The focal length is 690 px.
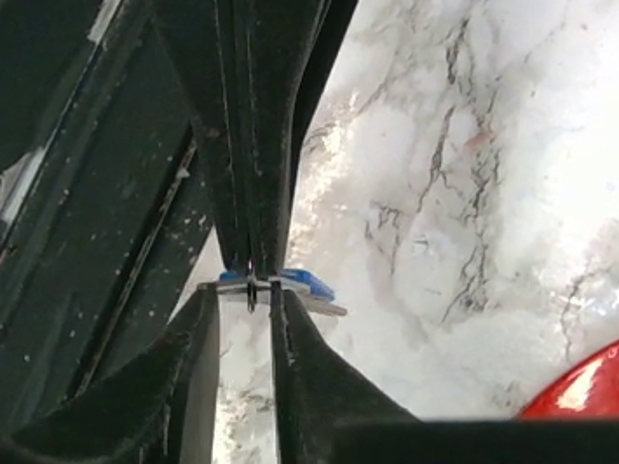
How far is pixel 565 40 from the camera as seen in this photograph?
290 mm

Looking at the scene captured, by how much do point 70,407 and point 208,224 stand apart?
0.226m

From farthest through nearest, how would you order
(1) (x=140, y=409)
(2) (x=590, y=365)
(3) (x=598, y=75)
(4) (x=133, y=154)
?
(4) (x=133, y=154)
(3) (x=598, y=75)
(2) (x=590, y=365)
(1) (x=140, y=409)

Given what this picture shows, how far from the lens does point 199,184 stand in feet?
1.032

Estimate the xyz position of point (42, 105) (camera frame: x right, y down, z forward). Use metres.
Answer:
(-0.130, -0.062, 0.325)

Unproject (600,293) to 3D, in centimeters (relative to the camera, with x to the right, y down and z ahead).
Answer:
(11.2, 2.4, 26.9)

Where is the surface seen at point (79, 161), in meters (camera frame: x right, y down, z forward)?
(-0.109, -0.033, 0.318)

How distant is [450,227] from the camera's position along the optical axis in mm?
283

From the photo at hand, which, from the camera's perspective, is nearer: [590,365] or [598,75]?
[590,365]

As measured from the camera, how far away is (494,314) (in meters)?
0.274

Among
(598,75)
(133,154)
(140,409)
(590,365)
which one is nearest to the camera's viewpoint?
(140,409)

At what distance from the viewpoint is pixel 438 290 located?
0.916ft

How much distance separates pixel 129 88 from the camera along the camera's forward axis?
322mm

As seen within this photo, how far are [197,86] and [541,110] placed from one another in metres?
0.210

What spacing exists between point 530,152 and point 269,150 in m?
0.192

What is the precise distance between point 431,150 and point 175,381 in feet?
0.704

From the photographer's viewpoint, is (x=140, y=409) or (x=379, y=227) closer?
(x=140, y=409)

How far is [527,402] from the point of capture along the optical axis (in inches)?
10.47

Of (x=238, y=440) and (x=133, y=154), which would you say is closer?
(x=238, y=440)

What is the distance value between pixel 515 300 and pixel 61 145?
0.707 feet

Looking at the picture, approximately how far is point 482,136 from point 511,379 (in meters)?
0.098

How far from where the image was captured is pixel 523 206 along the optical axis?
0.280m

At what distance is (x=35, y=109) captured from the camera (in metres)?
0.325
